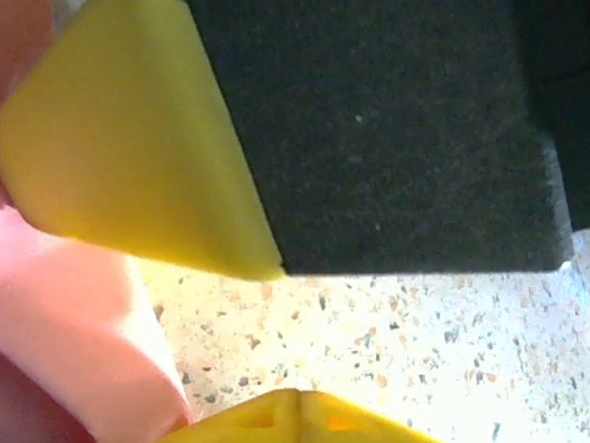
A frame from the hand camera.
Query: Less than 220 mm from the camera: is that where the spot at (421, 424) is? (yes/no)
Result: Yes
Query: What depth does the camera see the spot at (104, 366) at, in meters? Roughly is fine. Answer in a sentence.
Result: The spot at (104, 366) has a depth from the camera of 0.08 m.
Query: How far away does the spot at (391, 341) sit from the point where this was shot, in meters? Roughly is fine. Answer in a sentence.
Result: Relative to the camera, the spot at (391, 341) sits at a depth of 0.13 m.
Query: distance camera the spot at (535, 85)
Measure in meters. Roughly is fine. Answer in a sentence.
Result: Seen from the camera, the spot at (535, 85) lies at a depth of 0.06 m.
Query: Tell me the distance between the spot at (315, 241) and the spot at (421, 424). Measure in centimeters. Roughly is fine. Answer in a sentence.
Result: The Euclidean distance from the spot at (315, 241) to the spot at (421, 424) measures 9 cm.
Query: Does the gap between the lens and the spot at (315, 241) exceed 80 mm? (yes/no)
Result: No
